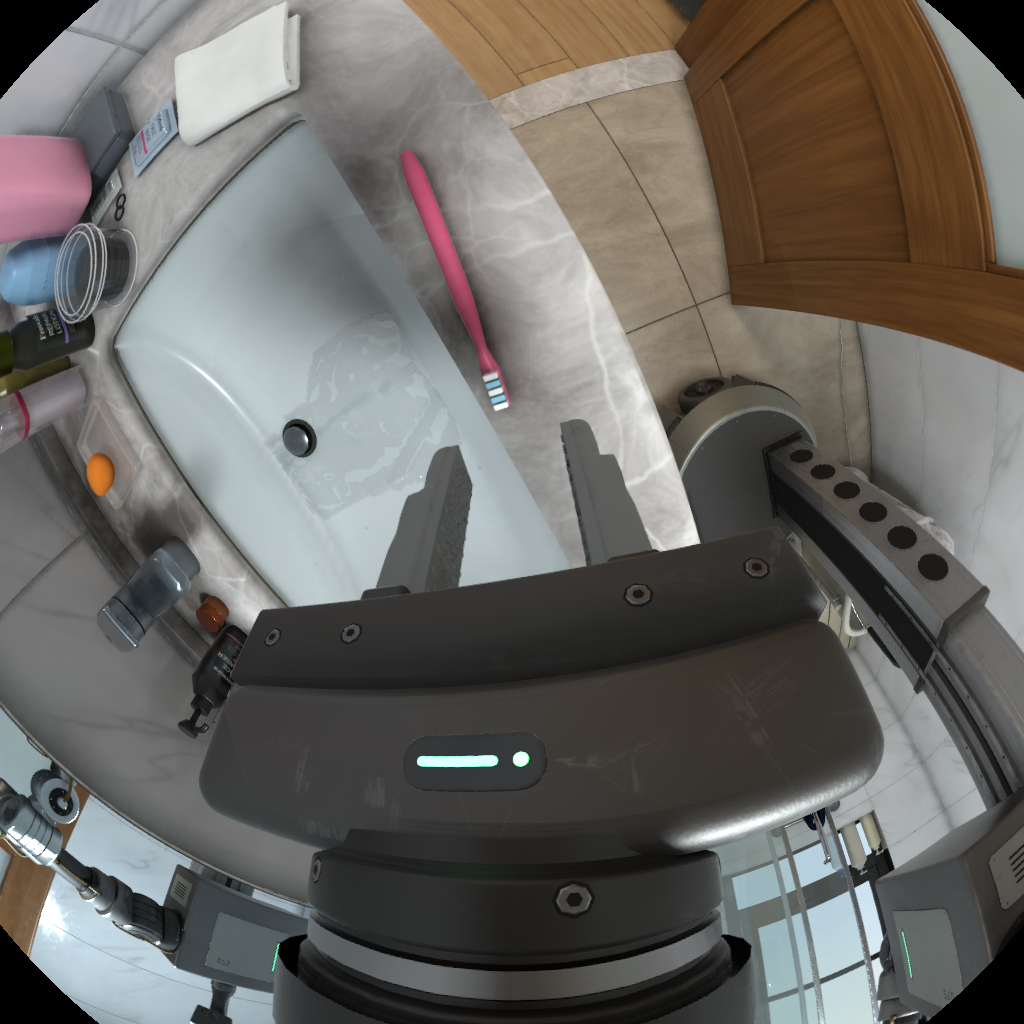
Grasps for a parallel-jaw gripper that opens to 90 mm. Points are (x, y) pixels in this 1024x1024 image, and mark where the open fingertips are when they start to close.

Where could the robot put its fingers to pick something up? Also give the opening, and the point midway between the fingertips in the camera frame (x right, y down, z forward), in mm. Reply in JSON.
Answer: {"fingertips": [[428, 284], [482, 263]], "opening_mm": 35, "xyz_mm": [-34, -143, 206]}

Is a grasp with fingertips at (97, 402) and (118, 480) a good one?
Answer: No

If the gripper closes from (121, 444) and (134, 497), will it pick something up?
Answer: No

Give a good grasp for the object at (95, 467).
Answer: [[105, 440], [116, 491]]

